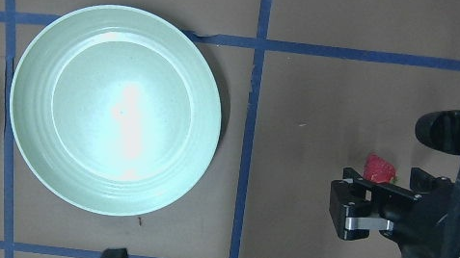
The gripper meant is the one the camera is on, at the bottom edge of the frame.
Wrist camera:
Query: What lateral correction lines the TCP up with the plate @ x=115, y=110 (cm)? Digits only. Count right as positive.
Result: -13.1
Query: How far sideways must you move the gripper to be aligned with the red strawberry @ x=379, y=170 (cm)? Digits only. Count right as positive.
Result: 12.3
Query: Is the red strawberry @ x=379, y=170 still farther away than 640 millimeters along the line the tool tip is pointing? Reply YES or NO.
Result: NO
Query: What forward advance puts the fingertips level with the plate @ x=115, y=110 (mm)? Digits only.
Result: 287
